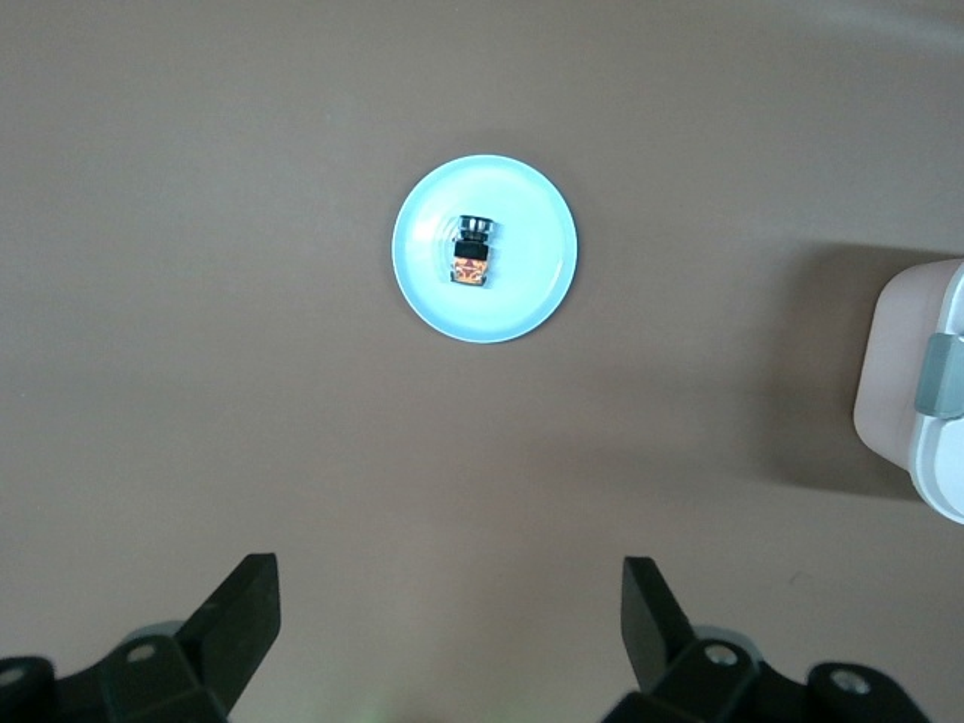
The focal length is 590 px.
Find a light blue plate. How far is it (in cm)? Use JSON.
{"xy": [527, 295], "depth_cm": 60.0}
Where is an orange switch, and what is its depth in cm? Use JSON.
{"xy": [472, 252], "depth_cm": 57.4}
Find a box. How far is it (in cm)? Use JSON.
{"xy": [922, 393], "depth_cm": 45.6}
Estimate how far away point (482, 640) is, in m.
0.67
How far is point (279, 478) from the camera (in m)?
0.65
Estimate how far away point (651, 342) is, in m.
0.61
